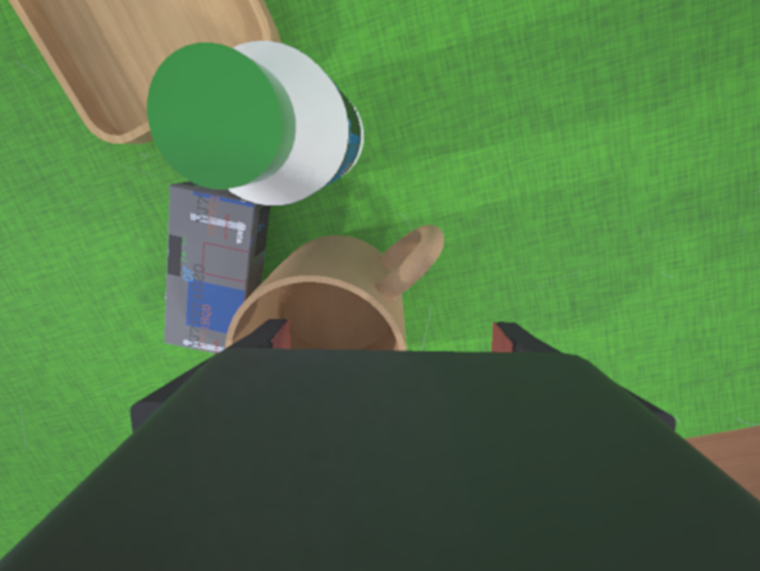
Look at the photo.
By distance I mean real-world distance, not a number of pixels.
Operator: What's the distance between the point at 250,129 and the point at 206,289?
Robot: 137mm
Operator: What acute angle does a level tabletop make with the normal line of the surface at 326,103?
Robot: 25°
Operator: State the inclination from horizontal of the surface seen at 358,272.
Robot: 90°
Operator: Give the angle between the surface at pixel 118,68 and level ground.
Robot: 0°
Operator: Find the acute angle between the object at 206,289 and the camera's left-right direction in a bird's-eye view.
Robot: 78°
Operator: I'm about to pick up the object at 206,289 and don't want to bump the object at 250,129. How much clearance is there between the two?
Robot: 17mm
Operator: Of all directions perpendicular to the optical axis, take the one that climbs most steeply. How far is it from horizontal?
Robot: 21°
